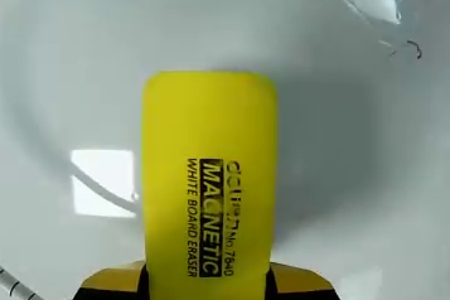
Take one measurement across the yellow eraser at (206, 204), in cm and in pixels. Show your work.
Real size ≈ 4.4 cm
Edge pixels: (143, 204), (272, 204)
Apparent size = 272 - 143 = 129 px
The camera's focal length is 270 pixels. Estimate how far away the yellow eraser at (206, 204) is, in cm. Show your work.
Distance from the camera = focal length × real size / apparent size = 270 × 4.4 / 129 = 9.2 cm
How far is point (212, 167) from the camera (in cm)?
8.6
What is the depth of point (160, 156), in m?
0.085
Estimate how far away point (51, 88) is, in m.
0.149
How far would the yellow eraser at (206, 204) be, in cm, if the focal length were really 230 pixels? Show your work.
Distance from the camera = focal length × real size / apparent size = 230 × 4.4 / 129 = 7.8 cm
